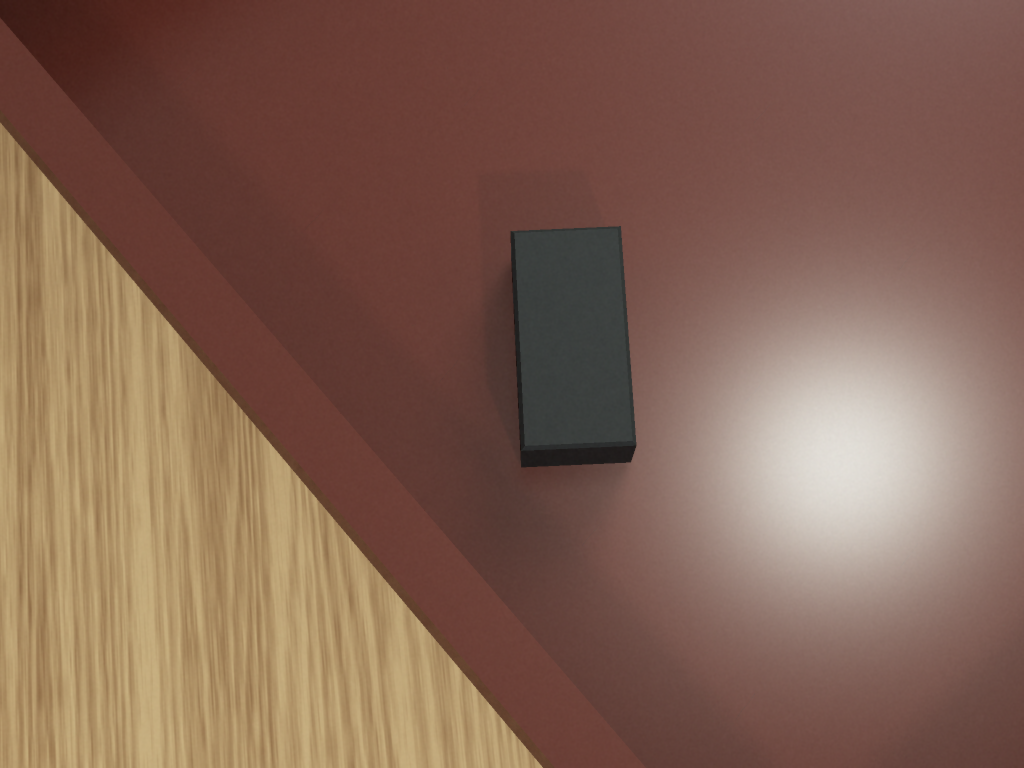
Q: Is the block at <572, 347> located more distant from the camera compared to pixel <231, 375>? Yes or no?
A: yes
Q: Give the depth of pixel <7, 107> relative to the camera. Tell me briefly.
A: Depth: 306 millimetres.
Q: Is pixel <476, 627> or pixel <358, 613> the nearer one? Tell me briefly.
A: Pixel <476, 627>, it seems.
